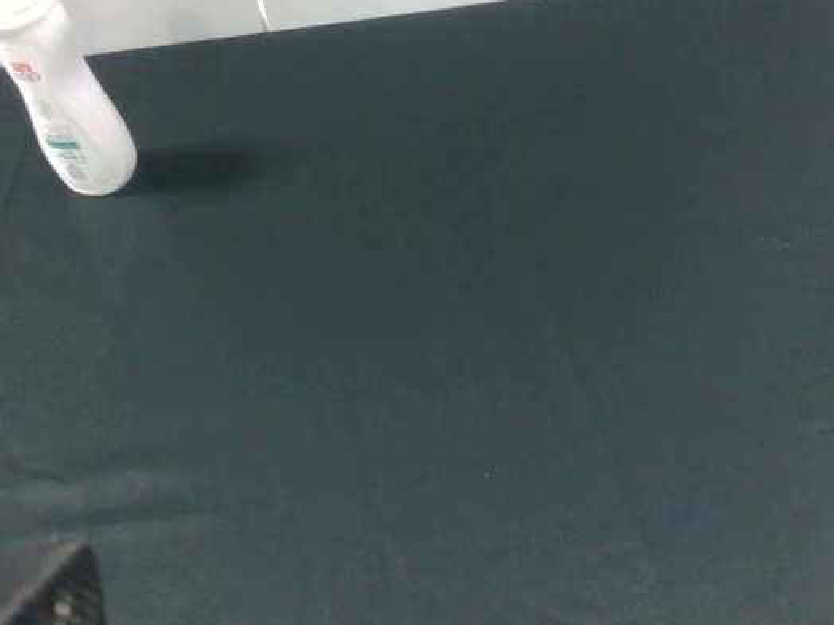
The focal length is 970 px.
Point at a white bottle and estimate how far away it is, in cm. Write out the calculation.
Pixel: (51, 96)
Endpoints: (11, 80), (77, 45)
Size in pixels = sqrt((77 - 11)**2 + (80 - 45)**2) = 75 px
Physical size ~ 3.7 cm
Distance = focal length * physical size / size in pixels = 970 * 3.7 / 75 = 47.9 cm
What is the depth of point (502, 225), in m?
0.527
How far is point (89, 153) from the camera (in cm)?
53.5
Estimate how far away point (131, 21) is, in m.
0.649
